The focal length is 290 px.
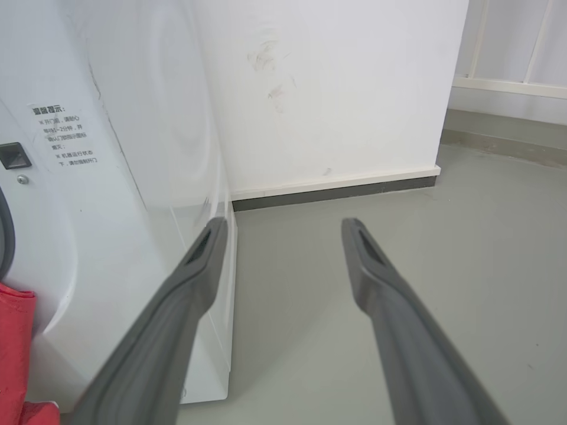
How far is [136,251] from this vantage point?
0.286 metres

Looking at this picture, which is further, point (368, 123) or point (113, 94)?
point (368, 123)

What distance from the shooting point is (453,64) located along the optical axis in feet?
2.557

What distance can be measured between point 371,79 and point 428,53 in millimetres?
158

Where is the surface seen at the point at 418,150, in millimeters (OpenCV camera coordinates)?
(428, -198, 927)

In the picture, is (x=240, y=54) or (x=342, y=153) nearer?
(x=240, y=54)

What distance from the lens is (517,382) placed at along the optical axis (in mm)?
508

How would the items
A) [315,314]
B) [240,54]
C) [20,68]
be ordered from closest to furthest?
1. [20,68]
2. [315,314]
3. [240,54]

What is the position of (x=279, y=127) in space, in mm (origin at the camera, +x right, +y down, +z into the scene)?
(-14, -252, 859)

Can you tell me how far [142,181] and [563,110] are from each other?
1.684 m

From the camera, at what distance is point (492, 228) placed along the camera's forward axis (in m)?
0.834

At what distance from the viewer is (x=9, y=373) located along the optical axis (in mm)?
339

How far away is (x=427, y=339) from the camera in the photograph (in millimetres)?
69

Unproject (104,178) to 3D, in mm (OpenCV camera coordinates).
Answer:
(-149, -29, 239)

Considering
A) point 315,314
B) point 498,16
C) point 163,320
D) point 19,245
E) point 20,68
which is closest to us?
point 163,320

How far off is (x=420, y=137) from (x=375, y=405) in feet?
2.442

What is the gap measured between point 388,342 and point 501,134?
4.813 ft

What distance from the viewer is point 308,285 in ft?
2.371

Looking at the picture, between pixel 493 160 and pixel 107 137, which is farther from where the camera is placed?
pixel 493 160

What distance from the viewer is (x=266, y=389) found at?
0.534 metres

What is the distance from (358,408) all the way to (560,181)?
1056mm

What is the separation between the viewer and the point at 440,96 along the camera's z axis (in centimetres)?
83.4

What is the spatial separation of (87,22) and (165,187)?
0.543ft
